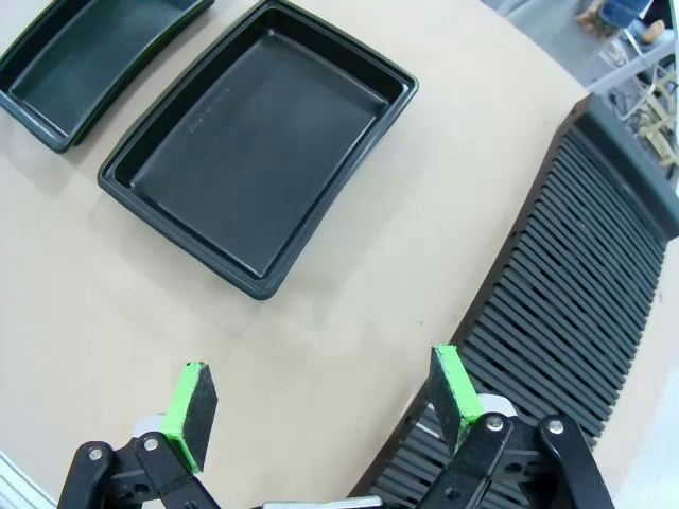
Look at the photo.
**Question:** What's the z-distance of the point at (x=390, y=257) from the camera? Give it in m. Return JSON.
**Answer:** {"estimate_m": 0.268}

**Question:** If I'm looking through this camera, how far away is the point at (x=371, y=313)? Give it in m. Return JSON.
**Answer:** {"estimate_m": 0.260}

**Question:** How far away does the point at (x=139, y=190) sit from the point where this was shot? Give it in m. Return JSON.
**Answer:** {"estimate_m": 0.236}

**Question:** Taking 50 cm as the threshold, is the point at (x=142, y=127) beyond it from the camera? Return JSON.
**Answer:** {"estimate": false}

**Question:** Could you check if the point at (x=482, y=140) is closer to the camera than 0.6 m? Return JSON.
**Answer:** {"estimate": true}

